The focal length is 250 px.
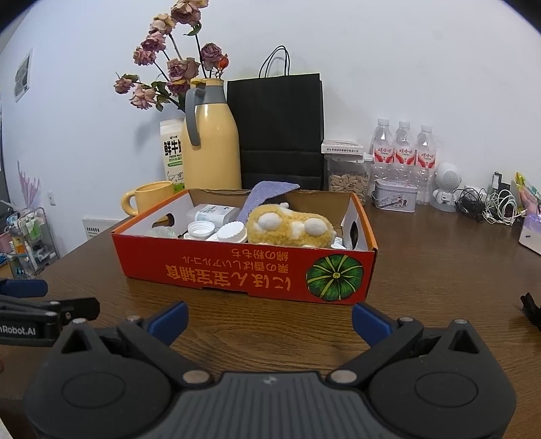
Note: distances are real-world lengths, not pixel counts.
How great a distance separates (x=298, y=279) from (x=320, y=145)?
41.6 centimetres

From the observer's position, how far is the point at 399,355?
0.220ft

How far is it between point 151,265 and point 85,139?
3.525 feet

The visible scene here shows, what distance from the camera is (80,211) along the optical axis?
1.09 metres

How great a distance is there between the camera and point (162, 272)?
0.975ft

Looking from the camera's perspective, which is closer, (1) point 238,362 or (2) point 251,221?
(1) point 238,362

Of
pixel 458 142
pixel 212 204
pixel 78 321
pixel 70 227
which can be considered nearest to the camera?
pixel 78 321

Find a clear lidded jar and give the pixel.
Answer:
[347, 172]

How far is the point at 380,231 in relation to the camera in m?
0.45

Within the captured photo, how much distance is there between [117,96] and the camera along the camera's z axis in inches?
29.58

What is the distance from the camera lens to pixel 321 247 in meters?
0.28

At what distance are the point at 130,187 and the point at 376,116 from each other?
95.1 cm

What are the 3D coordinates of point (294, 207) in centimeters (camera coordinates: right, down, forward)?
(4.4, -6.7, 45.9)

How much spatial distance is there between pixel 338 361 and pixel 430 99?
715 millimetres

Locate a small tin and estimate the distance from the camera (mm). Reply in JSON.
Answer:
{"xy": [394, 199], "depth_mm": 547}

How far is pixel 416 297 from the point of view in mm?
269

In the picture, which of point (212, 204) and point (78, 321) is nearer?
point (78, 321)

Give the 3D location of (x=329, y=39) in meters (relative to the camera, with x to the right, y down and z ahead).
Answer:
(0.167, -0.578, 0.517)

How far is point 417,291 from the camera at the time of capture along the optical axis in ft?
0.92
